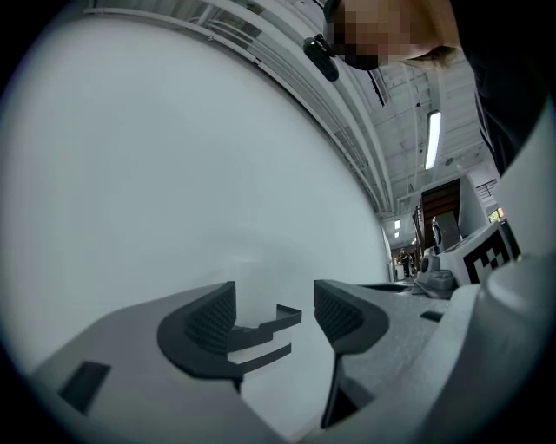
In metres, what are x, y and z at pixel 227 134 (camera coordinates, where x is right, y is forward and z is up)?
(-0.166, 0.370, 0.289)

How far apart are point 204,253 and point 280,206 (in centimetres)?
28.5

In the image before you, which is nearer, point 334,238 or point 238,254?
point 238,254

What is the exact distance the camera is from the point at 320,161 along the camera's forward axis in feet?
2.855

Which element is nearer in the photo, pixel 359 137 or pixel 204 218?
pixel 204 218

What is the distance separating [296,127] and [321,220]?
0.674 meters

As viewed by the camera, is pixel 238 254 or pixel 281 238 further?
pixel 281 238

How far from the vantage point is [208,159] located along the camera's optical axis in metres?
0.306

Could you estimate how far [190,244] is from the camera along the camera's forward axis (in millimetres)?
234

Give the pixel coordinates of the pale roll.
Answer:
(247, 282)

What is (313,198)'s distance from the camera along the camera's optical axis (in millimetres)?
635

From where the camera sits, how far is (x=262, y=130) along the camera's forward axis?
1.685ft

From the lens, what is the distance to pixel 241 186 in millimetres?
358

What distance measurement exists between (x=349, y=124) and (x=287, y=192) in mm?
1374

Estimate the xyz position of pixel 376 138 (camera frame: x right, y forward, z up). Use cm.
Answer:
(119.4, 119.3, 101.2)

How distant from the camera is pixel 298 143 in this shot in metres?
0.719

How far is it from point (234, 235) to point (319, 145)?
42.24 inches

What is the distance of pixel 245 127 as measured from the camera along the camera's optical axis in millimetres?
443
